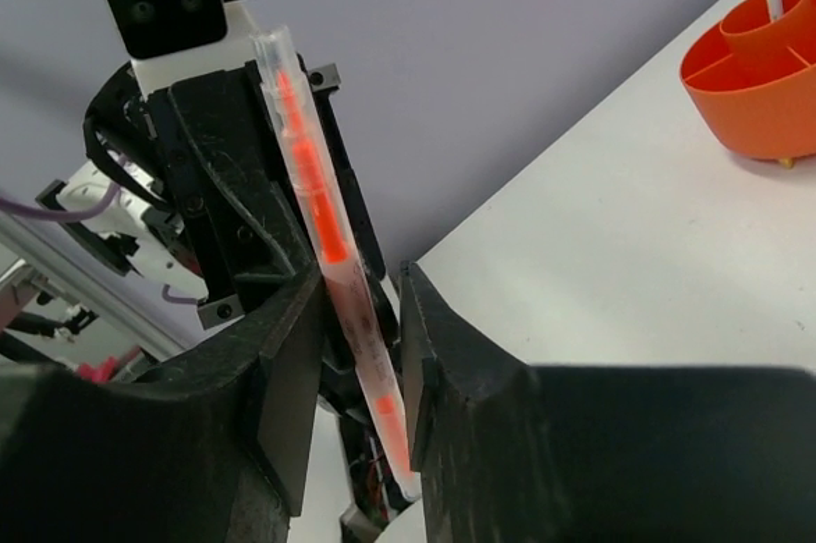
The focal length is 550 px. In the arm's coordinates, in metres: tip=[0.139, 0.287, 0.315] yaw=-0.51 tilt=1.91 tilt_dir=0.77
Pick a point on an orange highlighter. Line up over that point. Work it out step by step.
Orange highlighter: pixel (288, 98)
Where the gripper would land: (382, 297)
Error right in the picture ≈ 0.024 m (as if seen from straight overhead; perspective puts the point's pixel left of the landing spot)
Error up in the picture ≈ -0.020 m (as if seen from straight overhead; perspective puts the point's pixel above the landing spot)
Picture right, in the arm's axes = (cos(yaw), sin(yaw)) = (cos(-0.51), sin(-0.51)) = (0.873, -0.488)
Picture up, in the arm's axes = (-sin(yaw), cos(yaw)) = (0.488, 0.873)
Move = error right × picture right + error up × picture up = 0.024 × (0.873, -0.488) + (-0.020) × (0.488, 0.873) = (0.011, -0.029) m
Target = tip + move = (0.139, 0.287) + (0.011, -0.029) = (0.150, 0.258) m
Length of the move = √(0.011² + (-0.029)²) = 0.031 m
Lined up already (within 0.02 m)? 0.031 ≥ 0.02, so no
